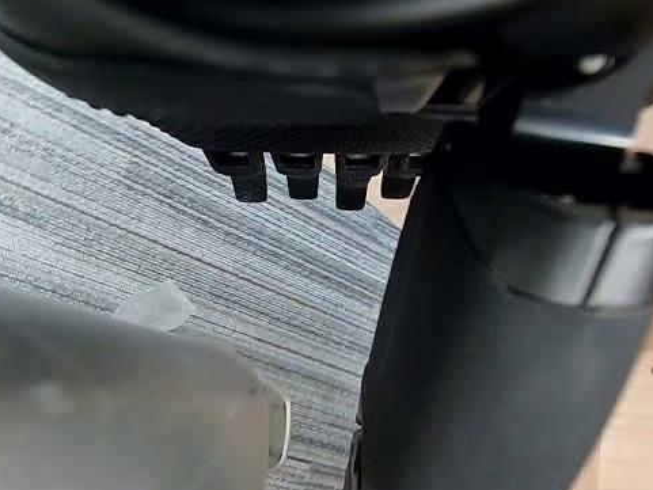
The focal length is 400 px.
what is distance of the surface at (33,462) to the camera
Give it in centimeters. Leave out the unit.
Answer:
10
Can you tell how far the surface at (61,236) is from the camera (centimeters)? Leave out the unit.
Answer:
42
Where along the depth axis is the surface at (147,132), counting from the camera (centimeters)? Leave out the unit.
Answer:
48
When you look at this photo, can you tell me which of the two, the surface at (27,409) or the surface at (177,56), is positioned farther away from the camera that took it?
Answer:
surface at (27,409)
Find which of the surface at (236,270) and the surface at (435,82) lies farther from the camera.
Answer:
surface at (236,270)
how far away is the surface at (236,270) from the surface at (177,56)
Give it in centimeters. Leave out the unit.
Answer:
46
Give an estimate of the distance between the surface at (435,82) and the surface at (33,462). Give it in centimeters. Leave out the unit.
Answer:
13
